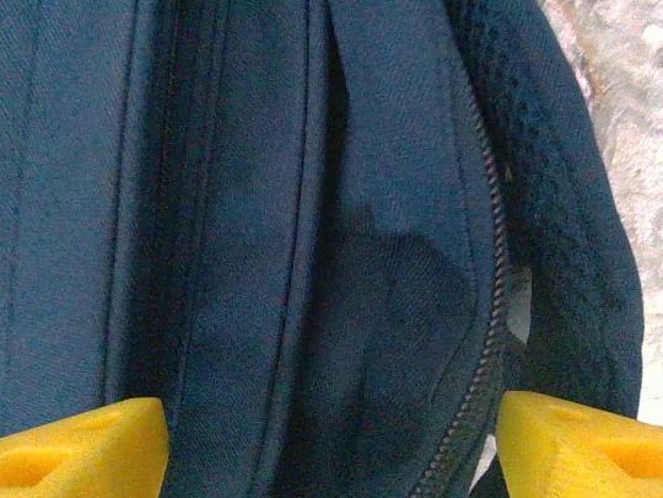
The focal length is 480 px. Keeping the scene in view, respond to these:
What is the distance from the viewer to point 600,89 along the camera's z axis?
140 mm

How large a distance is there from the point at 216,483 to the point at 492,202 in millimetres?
84

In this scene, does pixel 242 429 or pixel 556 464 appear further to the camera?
pixel 242 429

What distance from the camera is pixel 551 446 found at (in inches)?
2.93

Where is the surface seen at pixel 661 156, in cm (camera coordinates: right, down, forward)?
(9.5, -2.7, 13.7)

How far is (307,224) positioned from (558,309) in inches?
2.20

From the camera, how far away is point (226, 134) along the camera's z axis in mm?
105

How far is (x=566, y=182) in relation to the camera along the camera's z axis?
0.097m

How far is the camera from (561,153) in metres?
0.098

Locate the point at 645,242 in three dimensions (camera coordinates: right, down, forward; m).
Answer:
(0.091, -0.002, 0.138)

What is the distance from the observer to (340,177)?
106mm

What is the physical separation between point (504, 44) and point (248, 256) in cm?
7.1

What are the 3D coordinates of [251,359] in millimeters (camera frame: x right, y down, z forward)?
(-17, 24, 104)

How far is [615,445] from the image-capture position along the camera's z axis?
0.072 metres

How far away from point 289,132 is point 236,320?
42 millimetres

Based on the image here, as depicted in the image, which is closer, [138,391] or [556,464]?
[556,464]

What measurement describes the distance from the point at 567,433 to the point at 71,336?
0.093 m

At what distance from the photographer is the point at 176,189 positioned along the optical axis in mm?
104

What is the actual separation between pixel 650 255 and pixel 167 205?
5.23 inches

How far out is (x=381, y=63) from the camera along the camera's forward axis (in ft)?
0.316

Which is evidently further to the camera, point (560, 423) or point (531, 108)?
point (531, 108)
